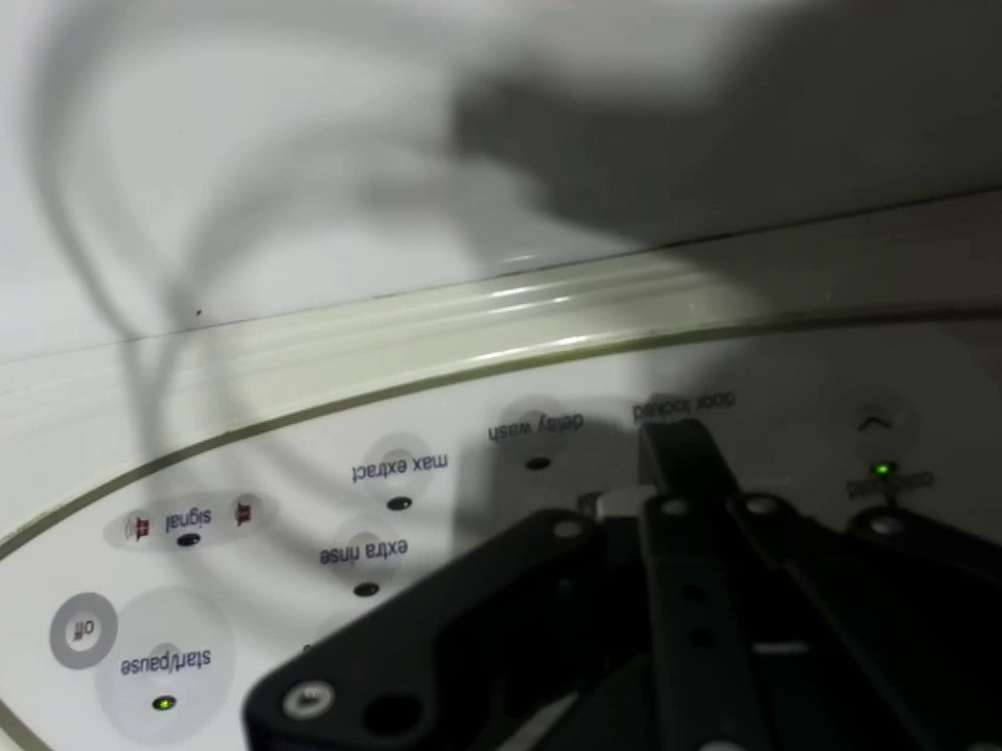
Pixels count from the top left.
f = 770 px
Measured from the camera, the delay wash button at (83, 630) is 19.3 centimetres away.
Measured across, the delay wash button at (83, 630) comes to 1.9 centimetres.
